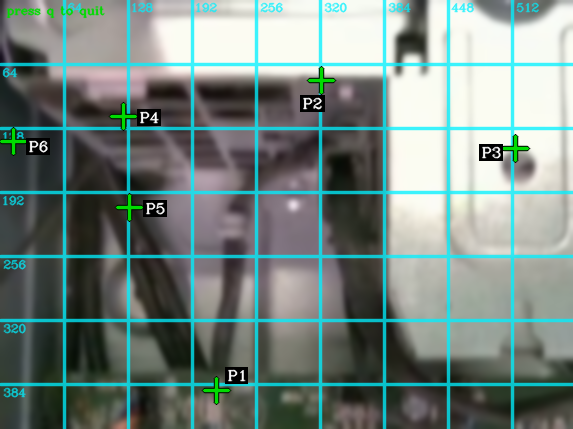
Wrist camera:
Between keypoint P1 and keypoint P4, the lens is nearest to keypoint P4.
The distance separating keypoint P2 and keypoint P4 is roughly 2.0 inches.
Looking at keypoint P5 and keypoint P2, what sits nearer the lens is keypoint P2.
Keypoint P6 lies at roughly 7.8 inches from the camera.
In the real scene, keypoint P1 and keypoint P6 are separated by 3.6 inches, point to point.
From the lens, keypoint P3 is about 5.2 inches away.
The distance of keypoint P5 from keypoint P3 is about 5.0 inches.
